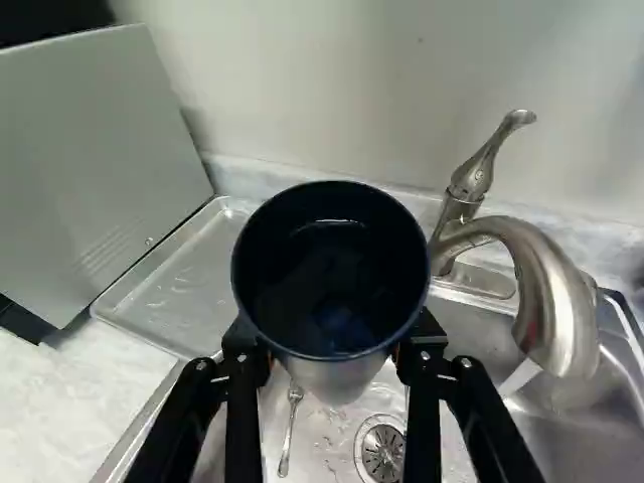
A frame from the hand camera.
In terms of distance to the camera, between the tray at (x=181, y=292) and the point at (x=254, y=129) the larger belongs to the point at (x=254, y=129).
The Euclidean distance from the tray at (x=181, y=292) to the point at (x=234, y=343) measures 34.8 cm.
Looking through the camera, the point at (x=356, y=123) is about 40.3 cm away.
